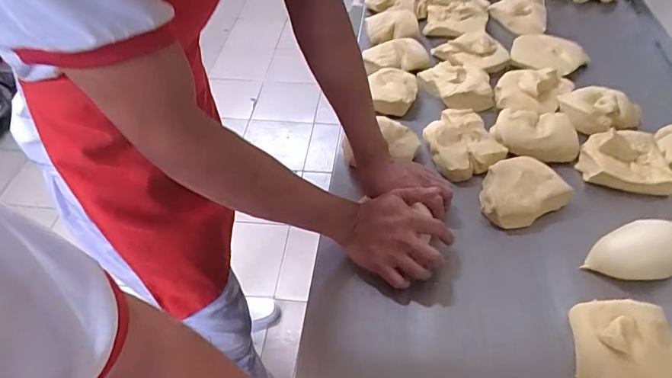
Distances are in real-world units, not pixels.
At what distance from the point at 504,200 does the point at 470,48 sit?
43.2 centimetres

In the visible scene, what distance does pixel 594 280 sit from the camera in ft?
1.925

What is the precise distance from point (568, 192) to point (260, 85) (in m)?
1.788

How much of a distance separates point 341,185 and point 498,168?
0.241 meters

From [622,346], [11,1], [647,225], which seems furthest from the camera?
[647,225]

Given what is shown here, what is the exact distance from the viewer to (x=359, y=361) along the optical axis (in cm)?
54.0

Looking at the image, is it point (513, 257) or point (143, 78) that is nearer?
point (143, 78)

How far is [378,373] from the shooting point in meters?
0.535

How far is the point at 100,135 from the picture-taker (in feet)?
1.952

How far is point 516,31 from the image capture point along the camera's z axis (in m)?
1.056

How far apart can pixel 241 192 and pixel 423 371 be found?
29.2cm

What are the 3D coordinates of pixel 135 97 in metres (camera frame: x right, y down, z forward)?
(-0.172, -0.079, 0.393)

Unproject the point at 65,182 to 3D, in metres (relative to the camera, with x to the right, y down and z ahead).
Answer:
(-0.375, -0.009, 0.637)

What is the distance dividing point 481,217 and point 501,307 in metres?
0.136

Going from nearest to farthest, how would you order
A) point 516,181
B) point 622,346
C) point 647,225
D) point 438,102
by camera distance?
point 622,346 < point 647,225 < point 516,181 < point 438,102

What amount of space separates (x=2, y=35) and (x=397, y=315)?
48.3 centimetres

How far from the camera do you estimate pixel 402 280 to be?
576mm

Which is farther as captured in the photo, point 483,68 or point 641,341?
point 483,68

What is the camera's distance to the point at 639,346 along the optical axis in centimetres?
49.3

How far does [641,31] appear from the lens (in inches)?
39.51

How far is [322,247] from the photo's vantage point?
592 millimetres

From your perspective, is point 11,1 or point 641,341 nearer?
point 11,1

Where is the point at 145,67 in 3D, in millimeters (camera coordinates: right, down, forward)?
(-161, -103, 389)
